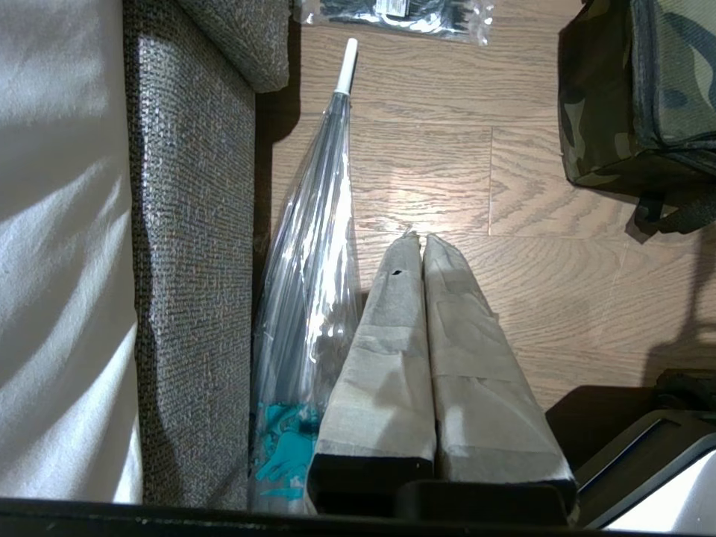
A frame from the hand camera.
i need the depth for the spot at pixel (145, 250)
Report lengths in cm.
28.2 centimetres.

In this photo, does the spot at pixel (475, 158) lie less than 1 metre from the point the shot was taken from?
Yes.

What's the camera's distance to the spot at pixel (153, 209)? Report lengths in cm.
28.3 centimetres.

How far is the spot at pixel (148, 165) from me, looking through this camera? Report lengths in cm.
28.0 centimetres.

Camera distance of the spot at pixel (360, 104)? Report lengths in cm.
59.3 centimetres.

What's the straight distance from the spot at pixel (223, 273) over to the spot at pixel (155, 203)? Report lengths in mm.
110 millimetres.

